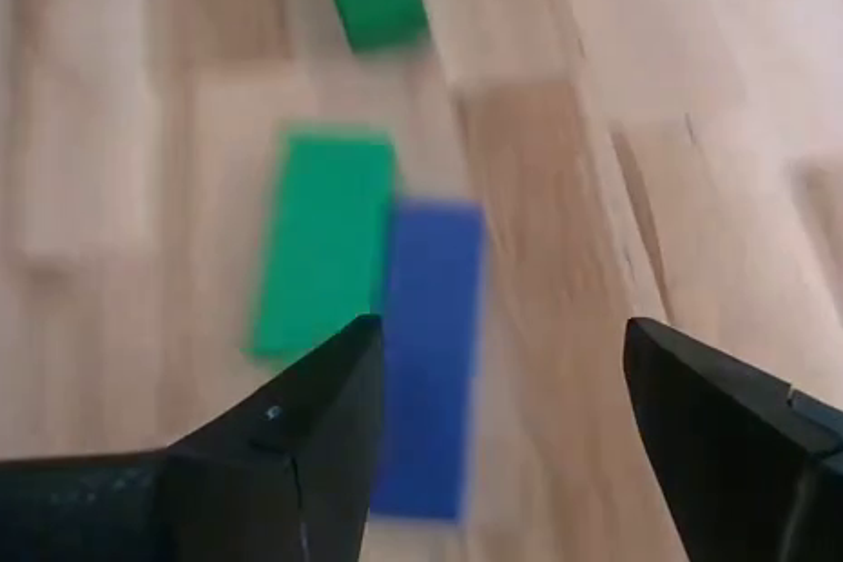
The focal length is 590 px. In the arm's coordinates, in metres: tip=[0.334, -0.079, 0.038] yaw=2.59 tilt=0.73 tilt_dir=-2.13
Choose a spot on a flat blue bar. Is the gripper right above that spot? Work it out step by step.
Flat blue bar: at (428, 348)
Going straight down, the gripper lands at: (508, 375)
Error right in the picture ≈ -0.021 m
Error up in the picture ≈ 0.005 m
Picture right, in the arm's axes = (cos(yaw), sin(yaw)) = (cos(2.59), sin(2.59)) = (-0.852, 0.524)
Picture up, in the arm's axes = (-sin(yaw), cos(yaw)) = (-0.524, -0.852)
Move = error right * picture right + error up * picture up = -0.021 * (-0.852, 0.524) + 0.005 * (-0.524, -0.852) = (0.015, -0.015) m
New position = tip + move = (0.334, -0.079) + (0.015, -0.015) = (0.349, -0.094) m
Length of the move = sqrt(0.015^2 + (-0.015)^2) = 0.021 m
Lined up (within 0.02 m)? 0.021 >= 0.02, so no
